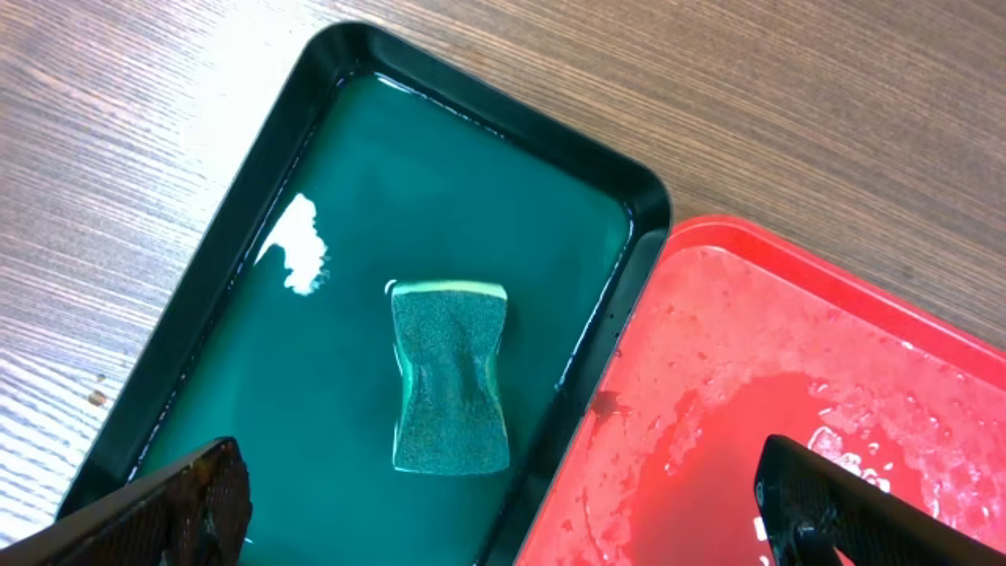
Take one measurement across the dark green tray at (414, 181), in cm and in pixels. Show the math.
Actual size ≈ 19.3 cm
Opposite edges: (193, 258), (563, 451)
Size in pixels = √((563 - 193)² + (451 - 258)²) = 417 px
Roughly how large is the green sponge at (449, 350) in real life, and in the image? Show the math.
Actual size ≈ 8.8 cm
Opposite edges: (449, 281), (451, 473)
Size in pixels = √((451 - 449)² + (473 - 281)²) = 192 px
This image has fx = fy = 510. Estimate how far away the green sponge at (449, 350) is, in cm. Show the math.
Distance = focal length · actual size / size in pixels = 510 · 8.8 / 192 = 23.4 cm
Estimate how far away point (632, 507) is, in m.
0.273
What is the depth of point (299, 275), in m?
0.258
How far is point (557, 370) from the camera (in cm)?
26.9
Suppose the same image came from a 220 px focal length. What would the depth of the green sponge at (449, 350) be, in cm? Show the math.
Distance = focal length · actual size / size in pixels = 220 · 8.8 / 192 = 10.1 cm
